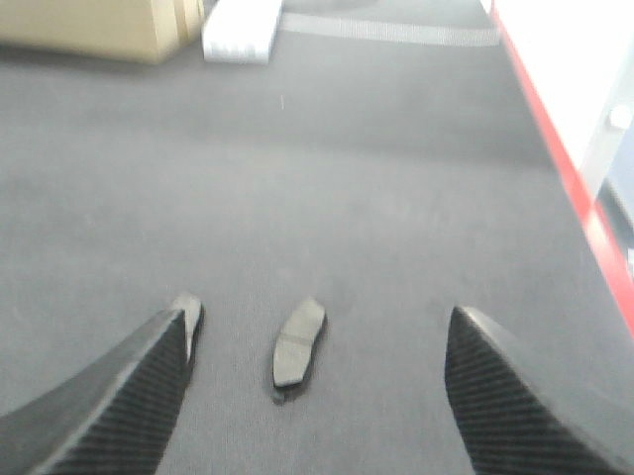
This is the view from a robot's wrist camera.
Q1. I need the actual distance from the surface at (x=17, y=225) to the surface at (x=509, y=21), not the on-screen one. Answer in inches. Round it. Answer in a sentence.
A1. The distance of the surface at (x=17, y=225) from the surface at (x=509, y=21) is about 50 in.

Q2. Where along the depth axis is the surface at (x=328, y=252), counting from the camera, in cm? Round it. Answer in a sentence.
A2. The camera is separated from the surface at (x=328, y=252) by 56 cm.

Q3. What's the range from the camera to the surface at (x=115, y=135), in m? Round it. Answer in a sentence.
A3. The camera sees the surface at (x=115, y=135) at a depth of 0.77 m.

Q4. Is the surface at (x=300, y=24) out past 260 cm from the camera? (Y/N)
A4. N.

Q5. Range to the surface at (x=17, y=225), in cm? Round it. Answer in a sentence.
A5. In this image, the depth of the surface at (x=17, y=225) is roughly 58 cm.

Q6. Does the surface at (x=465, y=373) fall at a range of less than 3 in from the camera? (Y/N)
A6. N.

